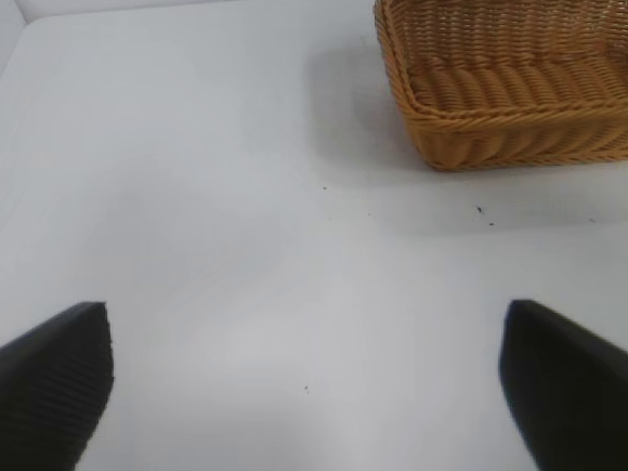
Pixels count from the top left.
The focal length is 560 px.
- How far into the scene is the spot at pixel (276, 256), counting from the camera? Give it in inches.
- 15.7 inches, roughly.
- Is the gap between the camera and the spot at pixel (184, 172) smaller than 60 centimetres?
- yes
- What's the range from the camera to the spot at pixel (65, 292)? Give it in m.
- I'd estimate 0.385 metres.
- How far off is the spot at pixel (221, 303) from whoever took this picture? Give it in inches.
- Somewhere near 14.9 inches.
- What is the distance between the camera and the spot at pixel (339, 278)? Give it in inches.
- About 15.2 inches.
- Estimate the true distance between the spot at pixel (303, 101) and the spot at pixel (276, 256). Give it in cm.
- 17.1 centimetres
